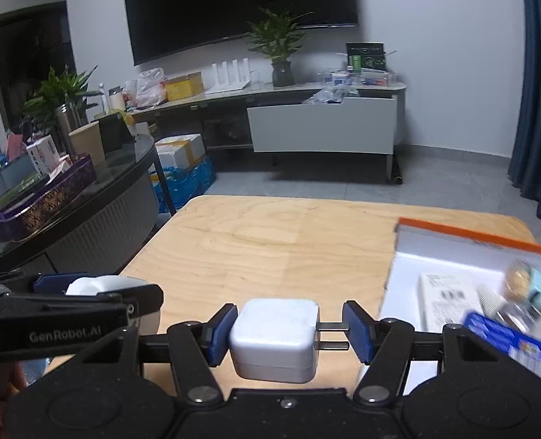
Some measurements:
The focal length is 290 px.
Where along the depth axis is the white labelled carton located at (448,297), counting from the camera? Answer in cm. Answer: Somewhere near 22.2 centimetres.
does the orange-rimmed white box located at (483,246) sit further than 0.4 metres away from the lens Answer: nope
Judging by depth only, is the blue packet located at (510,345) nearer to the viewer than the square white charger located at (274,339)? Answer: nope
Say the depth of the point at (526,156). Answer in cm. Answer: Its depth is about 101.3 centimetres.
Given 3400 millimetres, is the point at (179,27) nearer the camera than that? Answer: yep
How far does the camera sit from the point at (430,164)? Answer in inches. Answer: Roughly 55.2 inches from the viewpoint.
